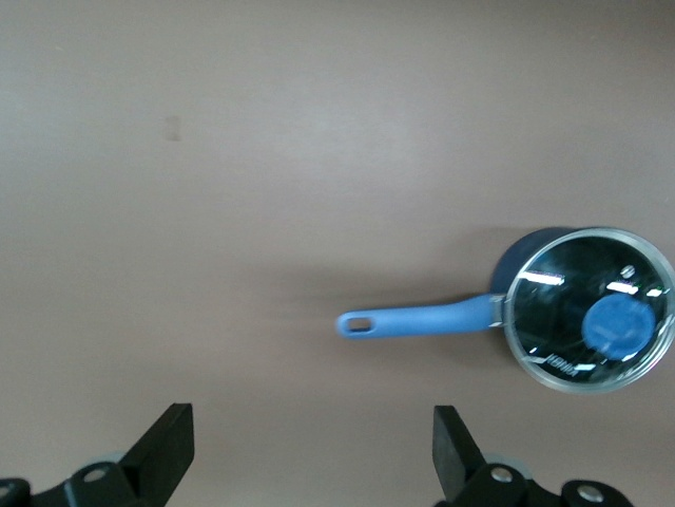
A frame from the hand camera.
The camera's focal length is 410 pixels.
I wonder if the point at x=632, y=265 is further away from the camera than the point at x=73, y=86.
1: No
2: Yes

1

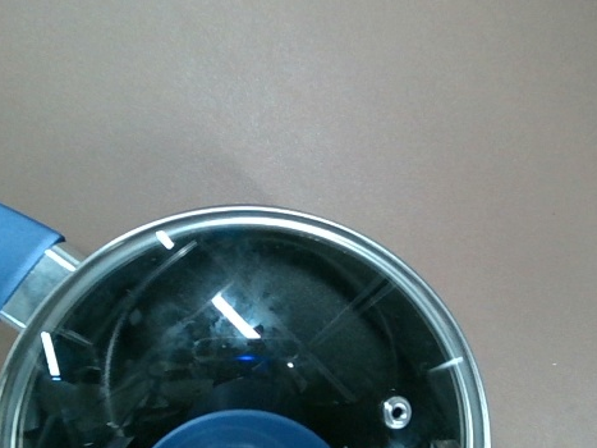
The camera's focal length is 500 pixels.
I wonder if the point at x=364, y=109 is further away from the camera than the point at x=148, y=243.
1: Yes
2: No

1

